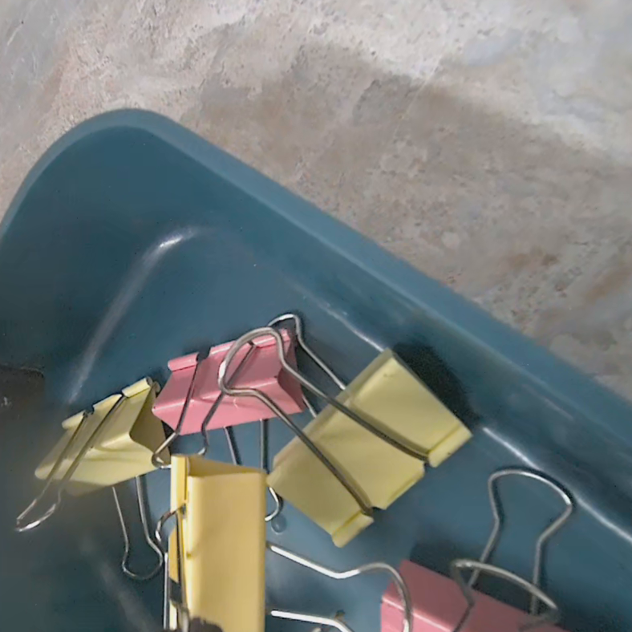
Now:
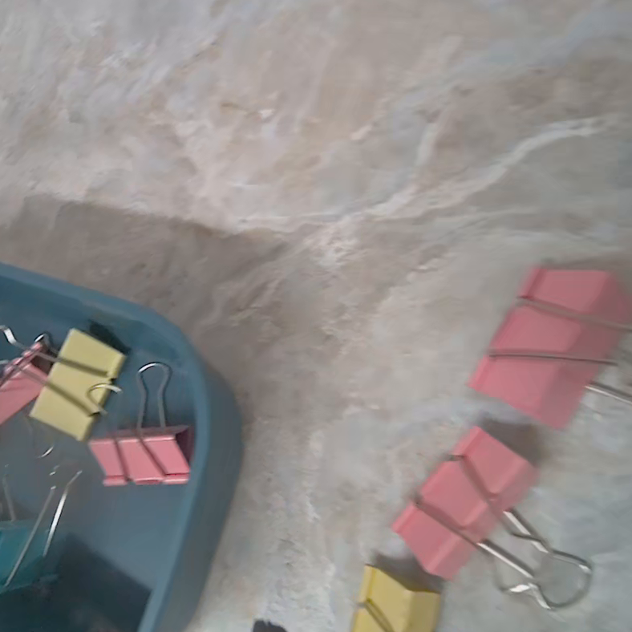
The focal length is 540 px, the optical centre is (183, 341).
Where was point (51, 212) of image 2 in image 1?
[351, 89]
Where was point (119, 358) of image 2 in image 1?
[457, 432]
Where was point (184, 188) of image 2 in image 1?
out of view
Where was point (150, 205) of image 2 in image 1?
[607, 133]
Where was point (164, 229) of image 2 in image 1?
out of view
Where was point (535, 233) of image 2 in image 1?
out of view
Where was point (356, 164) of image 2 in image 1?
out of view
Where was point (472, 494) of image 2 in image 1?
out of view
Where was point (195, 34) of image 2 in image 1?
out of view
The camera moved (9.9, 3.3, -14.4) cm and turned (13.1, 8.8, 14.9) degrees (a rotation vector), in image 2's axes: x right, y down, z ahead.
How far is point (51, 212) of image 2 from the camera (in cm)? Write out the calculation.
Same point in image 1: (351, 89)
Lens distortion: small, but non-square pixels can throw off triangulation
Estimated depth: about 35.9 cm
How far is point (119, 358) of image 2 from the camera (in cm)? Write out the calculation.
Same point in image 1: (457, 432)
Lens distortion: small, but non-square pixels can throw off triangulation
Estimated depth: about 29.8 cm
